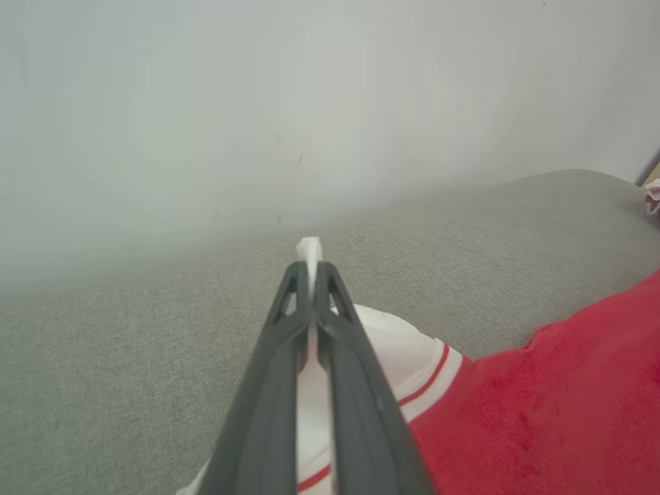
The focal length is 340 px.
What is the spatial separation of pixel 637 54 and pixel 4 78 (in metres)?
0.978

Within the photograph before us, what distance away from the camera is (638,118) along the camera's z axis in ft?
2.573

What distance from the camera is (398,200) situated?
0.569 meters

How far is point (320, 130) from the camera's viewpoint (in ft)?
1.384

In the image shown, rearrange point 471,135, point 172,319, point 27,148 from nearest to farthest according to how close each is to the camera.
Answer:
point 172,319 → point 27,148 → point 471,135

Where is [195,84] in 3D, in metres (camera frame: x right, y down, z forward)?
(-0.137, -0.166, 0.322)

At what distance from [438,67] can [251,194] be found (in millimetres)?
301

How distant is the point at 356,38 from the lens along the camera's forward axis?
0.374m

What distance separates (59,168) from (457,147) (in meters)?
0.550

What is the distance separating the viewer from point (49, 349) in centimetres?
20.1

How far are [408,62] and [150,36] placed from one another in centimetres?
30.3

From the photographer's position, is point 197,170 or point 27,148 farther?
point 197,170

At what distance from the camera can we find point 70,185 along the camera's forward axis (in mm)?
318

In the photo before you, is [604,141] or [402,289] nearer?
[402,289]

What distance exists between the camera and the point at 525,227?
0.410 m

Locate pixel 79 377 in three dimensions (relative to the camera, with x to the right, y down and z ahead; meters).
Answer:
(-0.152, 0.079, 0.188)

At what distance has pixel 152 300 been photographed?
0.247 metres

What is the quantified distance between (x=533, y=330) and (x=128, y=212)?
415 mm

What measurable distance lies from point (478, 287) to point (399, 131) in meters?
0.269

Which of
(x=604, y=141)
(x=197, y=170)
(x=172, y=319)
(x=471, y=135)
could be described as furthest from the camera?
(x=604, y=141)

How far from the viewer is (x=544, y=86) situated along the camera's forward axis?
0.570 metres

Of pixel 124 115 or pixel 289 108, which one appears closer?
pixel 124 115

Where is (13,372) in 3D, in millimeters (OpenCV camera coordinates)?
(-194, 78, 183)
